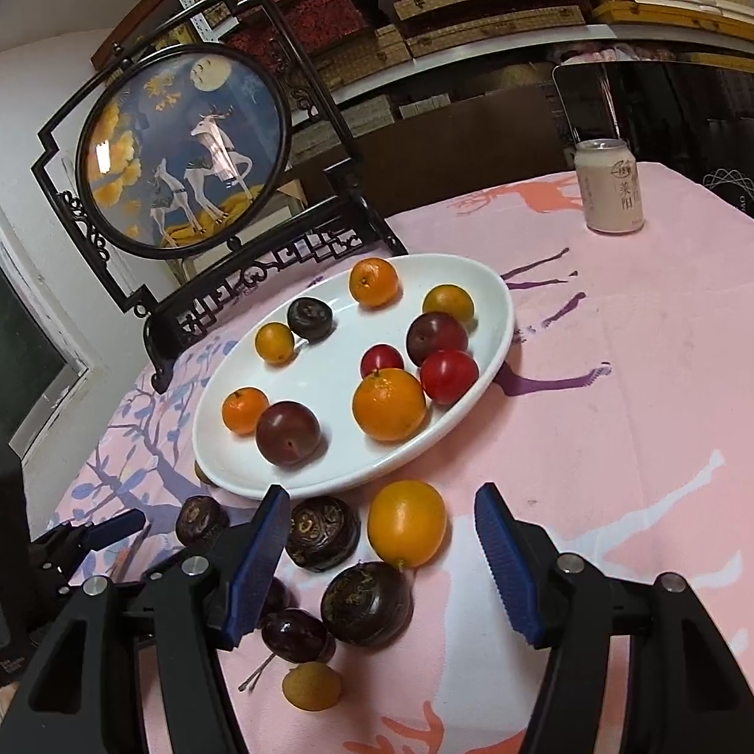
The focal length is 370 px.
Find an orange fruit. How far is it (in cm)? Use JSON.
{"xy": [388, 398], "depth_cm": 19.5}
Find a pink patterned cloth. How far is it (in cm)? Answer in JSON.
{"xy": [679, 407], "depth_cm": 15.2}
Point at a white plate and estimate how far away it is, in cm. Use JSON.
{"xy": [321, 379], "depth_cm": 29.4}
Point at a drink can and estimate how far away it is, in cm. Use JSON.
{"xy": [607, 176], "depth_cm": 25.2}
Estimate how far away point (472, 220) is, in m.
0.434
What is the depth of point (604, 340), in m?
0.206
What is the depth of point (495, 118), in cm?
80.3
